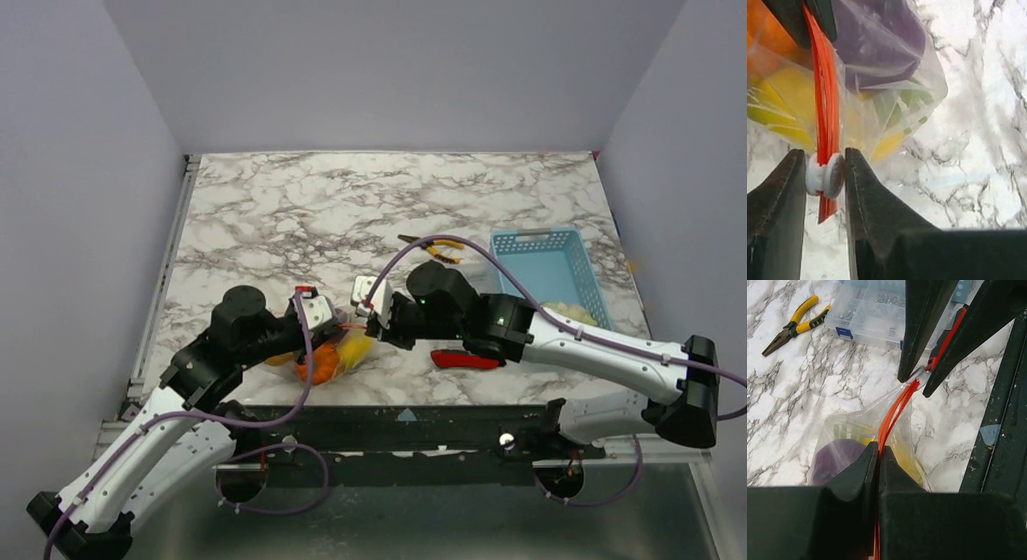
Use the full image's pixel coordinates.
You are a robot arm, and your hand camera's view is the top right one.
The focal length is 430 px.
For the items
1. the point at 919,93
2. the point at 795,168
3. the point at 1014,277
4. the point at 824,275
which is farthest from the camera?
the point at 824,275

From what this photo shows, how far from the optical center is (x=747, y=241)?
2.76 inches

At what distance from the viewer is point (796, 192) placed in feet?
0.369

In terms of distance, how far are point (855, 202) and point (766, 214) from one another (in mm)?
21

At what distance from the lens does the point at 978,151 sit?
39.7cm

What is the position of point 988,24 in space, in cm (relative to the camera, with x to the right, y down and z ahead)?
(9.6, -11.1, 40.9)

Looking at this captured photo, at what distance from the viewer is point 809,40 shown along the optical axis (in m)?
0.148

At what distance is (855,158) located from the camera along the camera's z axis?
0.131 meters

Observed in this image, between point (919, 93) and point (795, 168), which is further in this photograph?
point (919, 93)

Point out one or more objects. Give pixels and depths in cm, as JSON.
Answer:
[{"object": "white slider", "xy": [825, 180], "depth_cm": 13.9}, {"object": "bag", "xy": [909, 72], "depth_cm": 24.6}]

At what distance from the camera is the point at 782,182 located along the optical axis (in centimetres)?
10.7

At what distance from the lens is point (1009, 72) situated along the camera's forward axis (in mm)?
411

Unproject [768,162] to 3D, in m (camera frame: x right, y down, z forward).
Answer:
(-0.099, 0.019, 0.346)

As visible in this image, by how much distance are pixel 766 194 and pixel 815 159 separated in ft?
0.145

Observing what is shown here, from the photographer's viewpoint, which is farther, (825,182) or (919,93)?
(919,93)

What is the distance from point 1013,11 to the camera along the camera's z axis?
41.7cm

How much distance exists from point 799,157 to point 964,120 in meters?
0.281

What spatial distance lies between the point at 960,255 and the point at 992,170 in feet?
1.234
